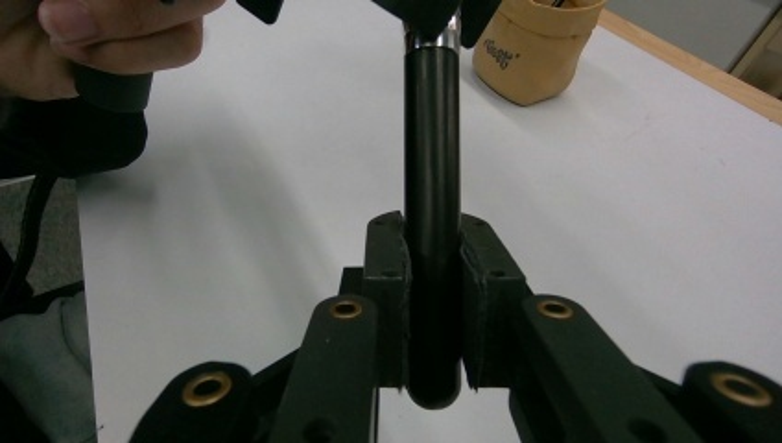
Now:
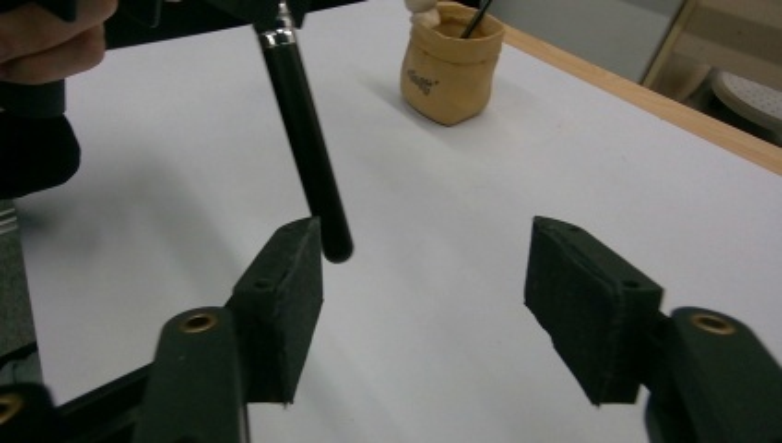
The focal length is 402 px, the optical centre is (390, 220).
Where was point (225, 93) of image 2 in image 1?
[287, 49]
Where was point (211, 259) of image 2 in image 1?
[262, 223]
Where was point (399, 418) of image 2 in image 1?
[451, 421]
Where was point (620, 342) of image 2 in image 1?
on the gripper
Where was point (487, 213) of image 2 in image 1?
[561, 206]
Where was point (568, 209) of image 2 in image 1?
[654, 212]
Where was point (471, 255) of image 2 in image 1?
[540, 251]
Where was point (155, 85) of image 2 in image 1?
[217, 36]
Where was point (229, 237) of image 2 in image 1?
[282, 201]
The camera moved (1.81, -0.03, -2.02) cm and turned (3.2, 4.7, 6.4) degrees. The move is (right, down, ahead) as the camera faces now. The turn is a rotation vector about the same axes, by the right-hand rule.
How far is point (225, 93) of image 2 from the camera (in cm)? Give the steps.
In image 1: (287, 49)
Lens distortion: small
Corrected for the turn = (287, 49) rotated by (-3.2, -4.7, -6.4) degrees = (236, 85)
Disparity in x = 236 - 225 = 11 px
Pixels from centre = 236 - 390 = -154 px
Depth = (focal length * move right - pixels from centre * move ahead) / disparity = (402 * 1.81 - (-154) * (-2.02)) / 11 = (727.62 - 311.08) / 11 = 416.54 / 11 = 37.9 cm
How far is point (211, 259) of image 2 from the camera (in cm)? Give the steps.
In image 1: (262, 223)
Lens distortion: small
Corrected for the turn = (262, 223) rotated by (-3.2, -4.7, -6.4) degrees = (227, 263)
Disparity in x = 227 - 211 = 16 px
Pixels from centre = 227 - 390 = -163 px
Depth = (focal length * move right - pixels from centre * move ahead) / disparity = (402 * 1.81 - (-163) * (-2.02)) / 16 = (727.62 - 329.26) / 16 = 398.36 / 16 = 24.9 cm
